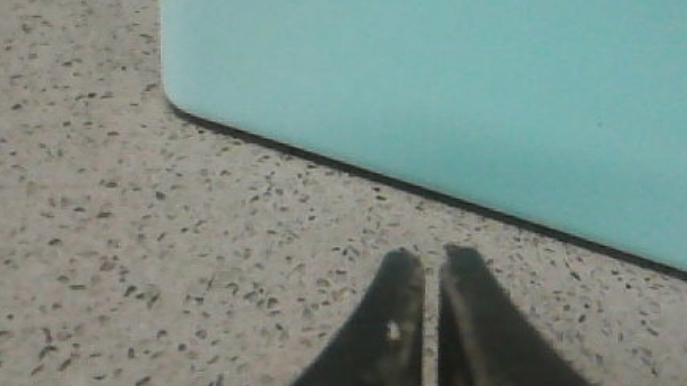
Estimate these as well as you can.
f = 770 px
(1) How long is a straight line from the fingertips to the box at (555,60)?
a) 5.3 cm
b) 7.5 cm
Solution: b
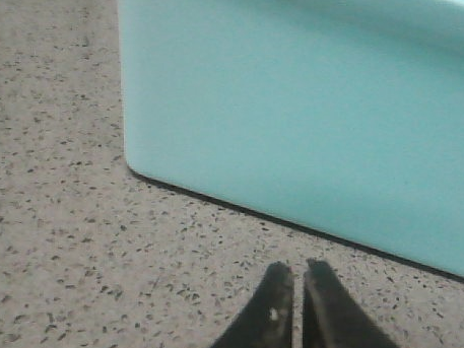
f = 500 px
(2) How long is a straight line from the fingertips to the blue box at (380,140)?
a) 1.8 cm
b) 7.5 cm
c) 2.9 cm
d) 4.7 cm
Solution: b
